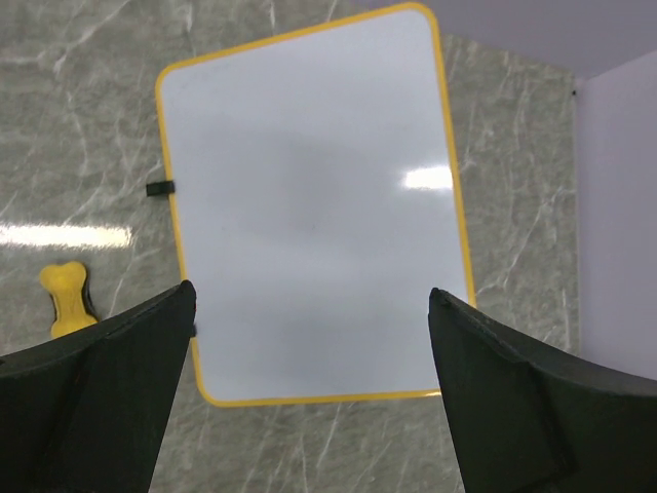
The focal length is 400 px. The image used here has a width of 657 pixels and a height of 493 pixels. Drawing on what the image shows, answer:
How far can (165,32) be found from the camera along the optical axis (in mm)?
435

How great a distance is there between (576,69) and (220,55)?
25.91 inches

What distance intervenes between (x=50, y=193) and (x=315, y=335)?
0.291 m

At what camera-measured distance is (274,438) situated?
46.7 centimetres

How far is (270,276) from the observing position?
15.70 inches

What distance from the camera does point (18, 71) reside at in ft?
1.243

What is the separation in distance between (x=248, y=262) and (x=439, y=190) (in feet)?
0.644

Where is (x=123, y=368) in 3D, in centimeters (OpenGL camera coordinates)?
(-5.0, -2.9, -9.7)

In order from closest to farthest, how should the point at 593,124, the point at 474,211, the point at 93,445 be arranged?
the point at 93,445 → the point at 474,211 → the point at 593,124

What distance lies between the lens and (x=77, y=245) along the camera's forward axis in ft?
1.289

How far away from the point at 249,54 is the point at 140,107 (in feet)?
0.456

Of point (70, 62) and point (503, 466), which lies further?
point (70, 62)

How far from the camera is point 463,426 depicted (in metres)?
0.111

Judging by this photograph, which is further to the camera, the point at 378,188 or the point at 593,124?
the point at 593,124

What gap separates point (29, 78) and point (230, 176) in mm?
213

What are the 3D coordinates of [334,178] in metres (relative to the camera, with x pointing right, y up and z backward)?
(0.007, 0.067, -0.382)

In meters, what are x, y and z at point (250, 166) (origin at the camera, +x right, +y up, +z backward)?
(-0.074, 0.080, -0.391)

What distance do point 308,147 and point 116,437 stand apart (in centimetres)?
31.9

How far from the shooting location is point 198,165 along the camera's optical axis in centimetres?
39.9

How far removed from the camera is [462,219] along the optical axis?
0.353 meters

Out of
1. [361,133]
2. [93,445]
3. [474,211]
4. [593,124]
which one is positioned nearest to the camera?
[93,445]

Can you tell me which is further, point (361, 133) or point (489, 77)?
point (489, 77)

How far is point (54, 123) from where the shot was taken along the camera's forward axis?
1.276ft
